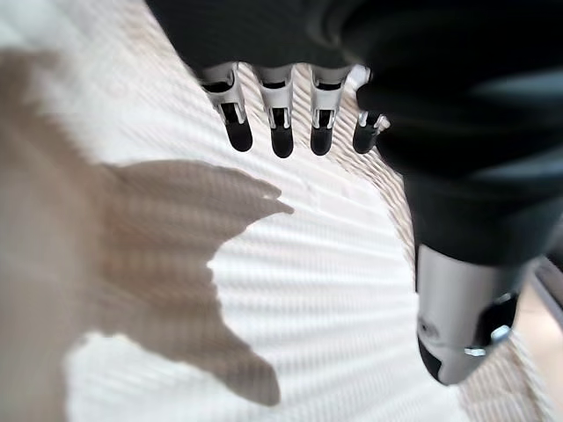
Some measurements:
What is the distance between the camera and the surface at (x=189, y=287) in cm?
13.7 cm.
What is the distance between the camera and the surface at (x=243, y=113) in cm?
13.0 cm.
What is the distance between the camera and the surface at (x=501, y=367) in cm?
22.6 cm.
What is the distance between the camera and the surface at (x=136, y=48) in cm?
15.8 cm.
